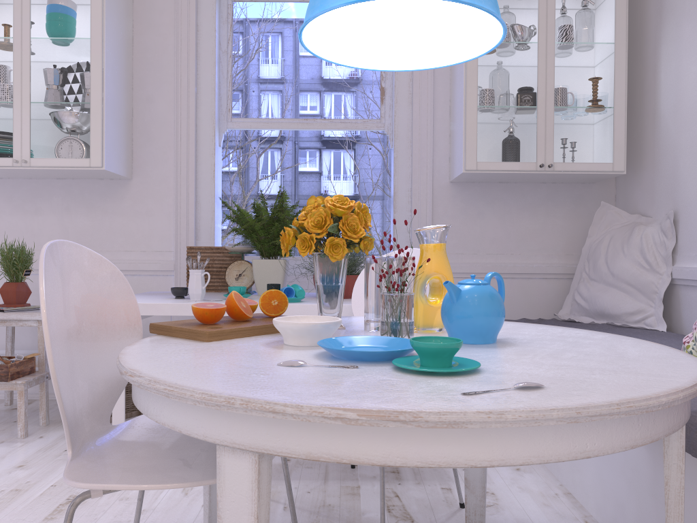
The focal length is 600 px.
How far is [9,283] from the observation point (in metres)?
2.91

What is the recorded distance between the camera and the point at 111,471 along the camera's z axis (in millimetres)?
1060

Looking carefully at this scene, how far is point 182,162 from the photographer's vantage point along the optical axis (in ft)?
11.2

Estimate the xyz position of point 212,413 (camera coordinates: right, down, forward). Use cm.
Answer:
(-19, 21, 85)

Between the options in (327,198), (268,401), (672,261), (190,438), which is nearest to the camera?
(268,401)

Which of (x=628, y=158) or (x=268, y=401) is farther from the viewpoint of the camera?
(x=628, y=158)

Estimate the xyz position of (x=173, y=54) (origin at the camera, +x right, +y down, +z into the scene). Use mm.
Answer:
(-989, -1166, 3407)

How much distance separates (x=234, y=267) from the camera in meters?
2.97

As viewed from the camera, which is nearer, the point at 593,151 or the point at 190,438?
the point at 190,438

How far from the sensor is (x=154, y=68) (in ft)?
11.2

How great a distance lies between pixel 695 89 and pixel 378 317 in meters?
2.06

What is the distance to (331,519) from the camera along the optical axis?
73.4 inches

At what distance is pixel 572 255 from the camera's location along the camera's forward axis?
3427 mm

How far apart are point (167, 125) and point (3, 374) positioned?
1.56m

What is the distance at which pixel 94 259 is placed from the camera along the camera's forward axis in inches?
51.2

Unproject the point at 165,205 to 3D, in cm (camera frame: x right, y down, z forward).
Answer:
(-104, -31, 342)

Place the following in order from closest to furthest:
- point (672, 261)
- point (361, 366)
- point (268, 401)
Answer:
1. point (268, 401)
2. point (361, 366)
3. point (672, 261)

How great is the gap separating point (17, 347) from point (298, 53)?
234 cm

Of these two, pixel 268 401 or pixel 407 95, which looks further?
pixel 407 95

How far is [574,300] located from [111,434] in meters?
2.63

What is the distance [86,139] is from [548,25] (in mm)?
2379

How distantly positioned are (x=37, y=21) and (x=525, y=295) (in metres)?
2.93

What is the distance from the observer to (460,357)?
3.44ft
